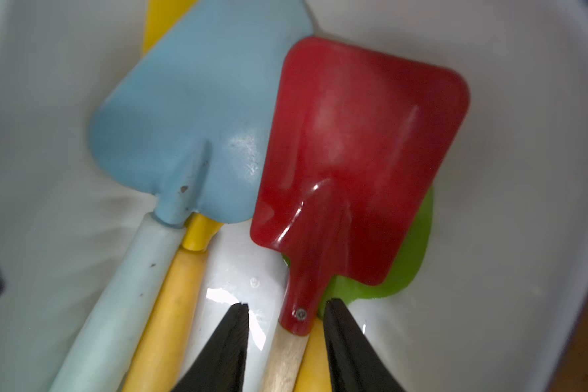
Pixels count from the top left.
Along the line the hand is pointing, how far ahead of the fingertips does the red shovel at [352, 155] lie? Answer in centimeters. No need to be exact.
3
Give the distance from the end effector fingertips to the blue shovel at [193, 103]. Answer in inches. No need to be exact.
4
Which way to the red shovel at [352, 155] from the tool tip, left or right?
right
